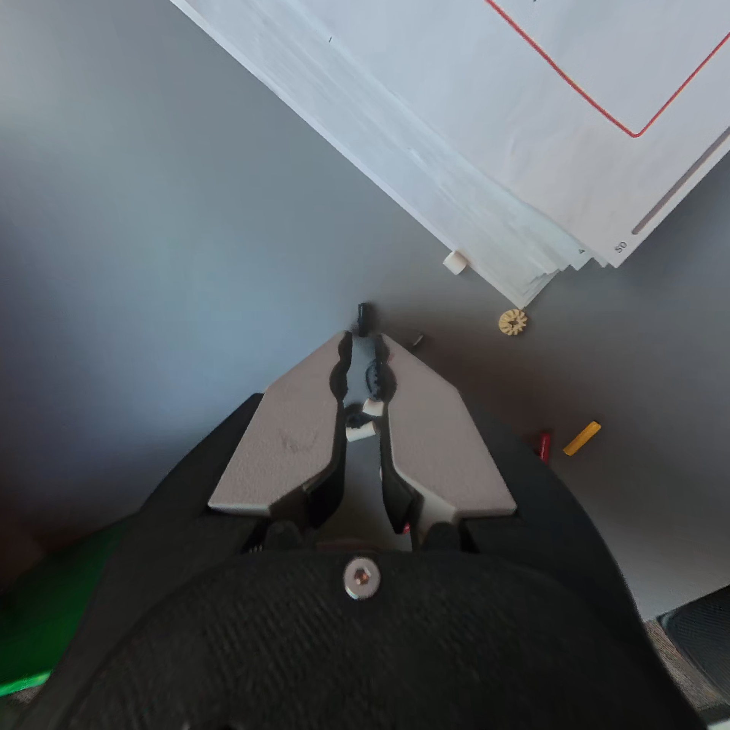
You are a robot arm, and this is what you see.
hey which is further back, the spot at [117, 17] or the spot at [91, 574]
Use a full sentence.
Between the spot at [117, 17] and the spot at [91, 574], the object deeper in the scene is the spot at [91, 574].
What depth would a depth sensor at the camera report for the spot at [622, 252]? Give it in inches. Use a full sentence.
In this image, the depth of the spot at [622, 252] is roughly 4.6 in.
For this image, is the camera closer to the spot at [582, 531] or not, when compared with the spot at [121, 328]? Reply YES or NO.
YES
Is it more than 1 in from the camera to the spot at [296, 430]? Reply YES or NO.
YES
Calculate the distance from the spot at [618, 380] to the spot at [91, 574]. Give it in inches. Use a full sentence.
Measured point to point, the spot at [618, 380] and the spot at [91, 574] are 11.1 in apart.
